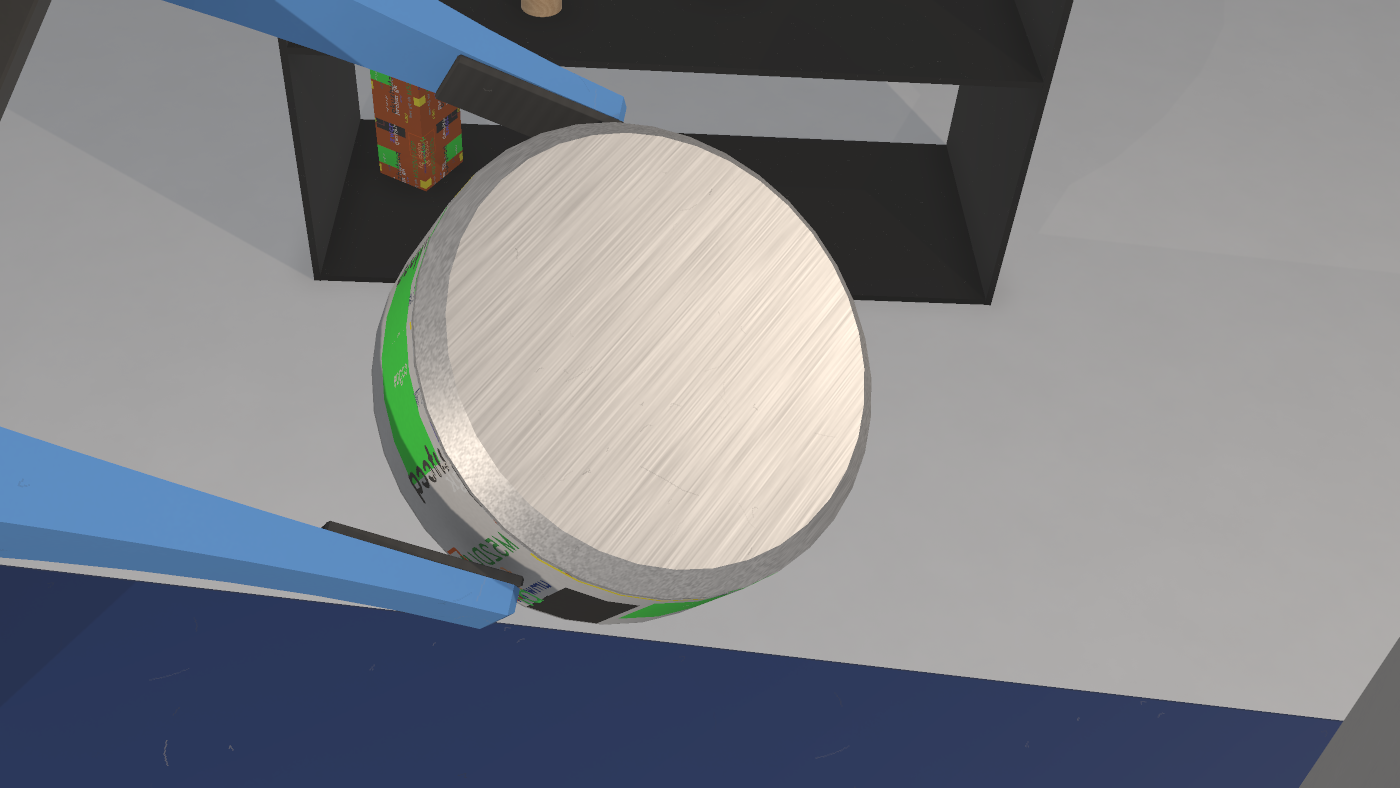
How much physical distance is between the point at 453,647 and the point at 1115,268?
1.368 metres

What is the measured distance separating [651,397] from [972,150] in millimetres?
1501

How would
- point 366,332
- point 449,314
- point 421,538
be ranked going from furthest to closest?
1. point 366,332
2. point 421,538
3. point 449,314

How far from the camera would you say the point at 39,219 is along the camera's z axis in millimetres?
1597

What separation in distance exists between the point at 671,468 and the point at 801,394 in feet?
0.097

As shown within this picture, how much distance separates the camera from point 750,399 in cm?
24.7

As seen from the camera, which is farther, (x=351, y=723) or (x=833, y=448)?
(x=351, y=723)

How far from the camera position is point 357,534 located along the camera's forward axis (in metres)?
0.221

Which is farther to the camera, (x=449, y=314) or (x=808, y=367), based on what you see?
(x=808, y=367)

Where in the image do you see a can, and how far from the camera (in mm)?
(622, 375), 237 mm

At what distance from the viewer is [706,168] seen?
0.257m

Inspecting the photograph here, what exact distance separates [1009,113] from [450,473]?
54.42 inches

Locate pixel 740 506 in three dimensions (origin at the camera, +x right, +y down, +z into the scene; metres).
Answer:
(0.007, 0.019, 0.240)

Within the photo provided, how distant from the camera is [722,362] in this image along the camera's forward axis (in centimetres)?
24.7

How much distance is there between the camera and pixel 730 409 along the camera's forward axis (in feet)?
0.803

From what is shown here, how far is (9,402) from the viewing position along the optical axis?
139.6 centimetres

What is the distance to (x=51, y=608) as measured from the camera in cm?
43.2

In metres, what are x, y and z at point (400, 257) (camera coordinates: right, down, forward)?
(-0.326, -0.149, 1.581)
